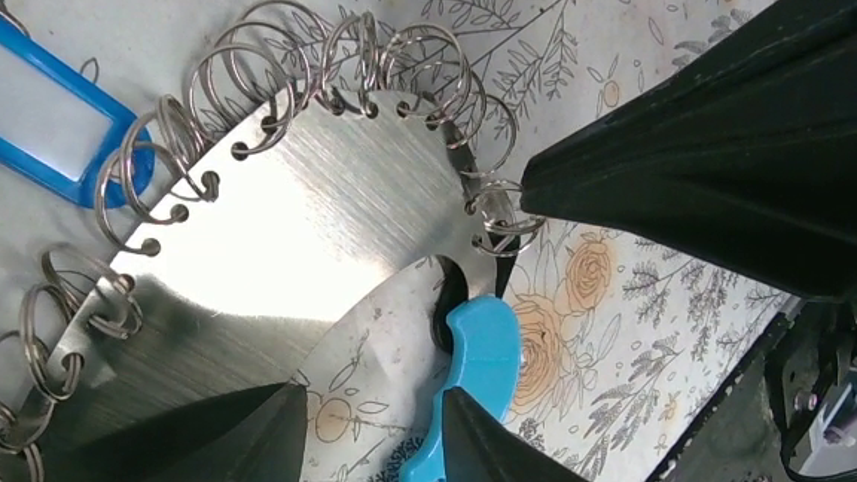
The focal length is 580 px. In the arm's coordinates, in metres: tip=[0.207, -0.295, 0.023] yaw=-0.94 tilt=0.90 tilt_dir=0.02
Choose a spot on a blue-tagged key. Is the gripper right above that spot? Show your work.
Blue-tagged key: pixel (34, 115)
Spot straight below the gripper: (341, 383)
Gap right in the picture ≈ -0.068 m
Gap up in the picture ≈ 0.065 m
Picture right, in the arm's axes = (cos(yaw), sin(yaw)) = (cos(-0.94), sin(-0.94)) = (0.590, -0.808)
Picture up, in the arm's axes = (-sin(yaw), cos(yaw)) = (0.808, 0.590)
Move = gap right · picture right + gap up · picture up = -0.068 · (0.590, -0.808) + 0.065 · (0.808, 0.590) = (0.012, 0.093) m
Goal = tip + move = (0.207, -0.295) + (0.012, 0.093) = (0.219, -0.202) m
Distance to move = √(0.012² + 0.093²) = 0.094 m
Lined up (within 0.02 m)? 0.094 ≥ 0.02, so no
